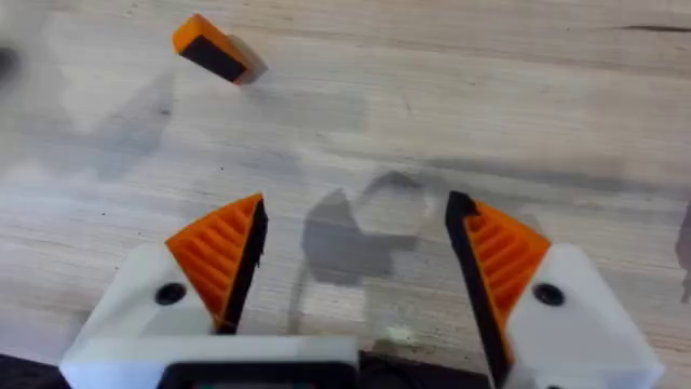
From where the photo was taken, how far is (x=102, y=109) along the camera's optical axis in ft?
1.119

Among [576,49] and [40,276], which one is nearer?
[576,49]

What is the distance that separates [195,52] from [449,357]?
0.287 metres

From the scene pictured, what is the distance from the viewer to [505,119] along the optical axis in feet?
0.985

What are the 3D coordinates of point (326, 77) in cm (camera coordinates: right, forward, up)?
(-1.9, 31.6, 8.9)

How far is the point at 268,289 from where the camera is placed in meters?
0.328

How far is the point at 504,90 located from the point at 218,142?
232mm

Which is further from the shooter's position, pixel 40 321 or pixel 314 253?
pixel 40 321

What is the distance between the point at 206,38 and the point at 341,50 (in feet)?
0.357

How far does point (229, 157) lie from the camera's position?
328mm

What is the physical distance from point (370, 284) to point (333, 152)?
11.0cm

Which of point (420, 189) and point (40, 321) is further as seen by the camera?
point (40, 321)

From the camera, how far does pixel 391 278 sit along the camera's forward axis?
0.315m

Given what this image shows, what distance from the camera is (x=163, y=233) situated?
339mm

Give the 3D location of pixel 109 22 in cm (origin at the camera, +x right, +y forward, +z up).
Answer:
(-20.6, 33.7, 14.3)

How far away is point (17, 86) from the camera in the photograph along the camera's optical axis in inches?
13.80

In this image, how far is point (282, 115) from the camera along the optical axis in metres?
0.322

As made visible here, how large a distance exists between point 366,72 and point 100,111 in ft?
0.761

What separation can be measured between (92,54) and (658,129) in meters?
0.456

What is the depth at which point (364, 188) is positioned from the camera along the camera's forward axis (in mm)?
315

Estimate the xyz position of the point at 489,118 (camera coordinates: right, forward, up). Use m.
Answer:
(0.106, 0.302, 0.054)
